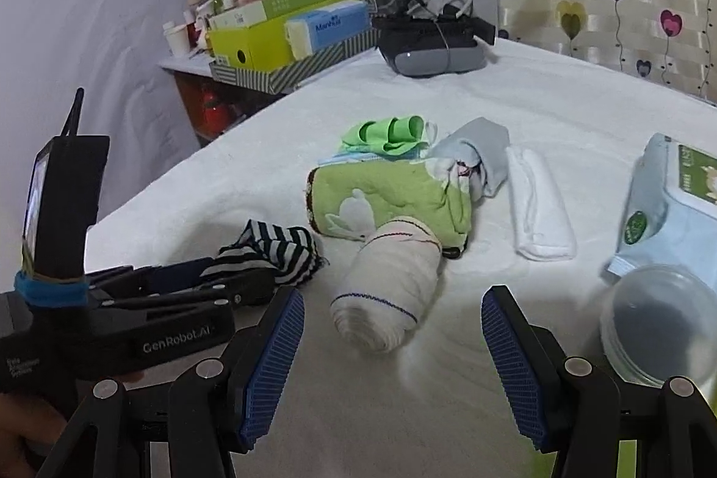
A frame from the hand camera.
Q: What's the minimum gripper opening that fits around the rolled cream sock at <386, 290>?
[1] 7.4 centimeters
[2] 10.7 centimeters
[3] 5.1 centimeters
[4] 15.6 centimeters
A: [3] 5.1 centimeters
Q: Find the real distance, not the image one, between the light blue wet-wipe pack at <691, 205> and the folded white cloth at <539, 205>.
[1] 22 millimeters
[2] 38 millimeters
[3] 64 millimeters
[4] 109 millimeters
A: [4] 109 millimeters
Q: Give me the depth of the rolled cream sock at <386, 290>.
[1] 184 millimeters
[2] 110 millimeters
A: [1] 184 millimeters
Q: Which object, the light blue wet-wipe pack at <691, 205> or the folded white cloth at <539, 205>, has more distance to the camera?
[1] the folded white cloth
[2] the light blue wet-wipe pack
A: [1] the folded white cloth
